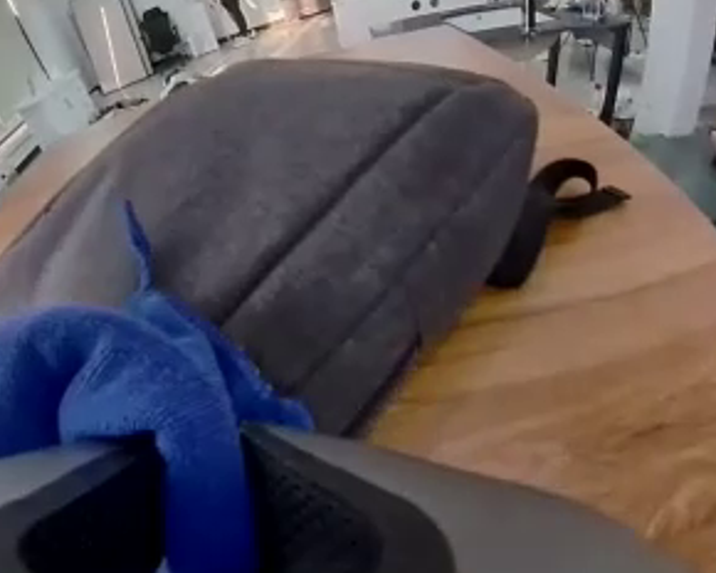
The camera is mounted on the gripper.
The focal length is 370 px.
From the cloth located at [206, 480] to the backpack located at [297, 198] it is 0.118 m.
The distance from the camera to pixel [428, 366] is 0.254 m.
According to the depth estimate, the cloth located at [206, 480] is 0.085 m from the camera.
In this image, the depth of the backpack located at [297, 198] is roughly 0.162 m.
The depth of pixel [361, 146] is 0.175 m.
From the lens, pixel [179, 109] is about 0.199 m away.
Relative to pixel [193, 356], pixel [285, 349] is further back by 0.052 m.
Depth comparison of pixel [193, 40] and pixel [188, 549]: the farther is pixel [193, 40].
